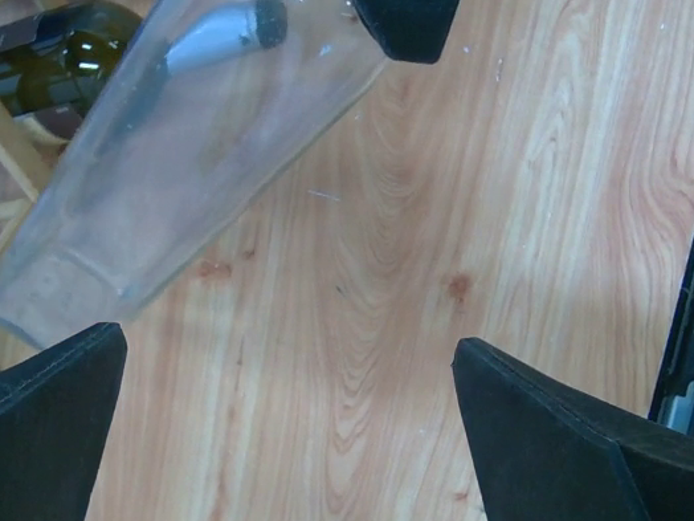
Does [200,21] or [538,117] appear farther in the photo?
[538,117]

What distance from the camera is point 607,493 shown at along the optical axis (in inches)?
3.18

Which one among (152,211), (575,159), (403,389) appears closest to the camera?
(152,211)

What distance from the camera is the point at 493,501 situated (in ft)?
0.40

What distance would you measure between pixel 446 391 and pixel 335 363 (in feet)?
0.24

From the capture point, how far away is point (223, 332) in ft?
1.31

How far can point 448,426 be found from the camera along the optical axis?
1.191 ft

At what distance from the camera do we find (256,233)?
0.39 meters

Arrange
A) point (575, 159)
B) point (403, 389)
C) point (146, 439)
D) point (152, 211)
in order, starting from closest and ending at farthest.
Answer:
point (152, 211) < point (575, 159) < point (403, 389) < point (146, 439)

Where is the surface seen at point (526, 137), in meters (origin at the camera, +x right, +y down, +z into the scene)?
(0.104, -0.072, 0.348)

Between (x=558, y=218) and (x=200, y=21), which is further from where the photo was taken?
(x=558, y=218)

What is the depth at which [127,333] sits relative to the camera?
42.0 centimetres

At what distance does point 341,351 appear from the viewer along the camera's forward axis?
379mm

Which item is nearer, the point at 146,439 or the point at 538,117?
the point at 538,117

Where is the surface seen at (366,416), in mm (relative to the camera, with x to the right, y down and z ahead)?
(12, 103, 376)

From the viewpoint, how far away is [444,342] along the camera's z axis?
36.3 centimetres

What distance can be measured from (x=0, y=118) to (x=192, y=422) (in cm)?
23.9

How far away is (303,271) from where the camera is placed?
38.4 cm

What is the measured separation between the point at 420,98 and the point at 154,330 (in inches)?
9.77

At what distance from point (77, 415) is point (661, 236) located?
0.32m

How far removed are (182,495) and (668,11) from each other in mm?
437

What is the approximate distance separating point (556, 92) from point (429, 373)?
0.18 meters

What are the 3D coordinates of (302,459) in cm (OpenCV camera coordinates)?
(-3.1, 13.6, 38.8)
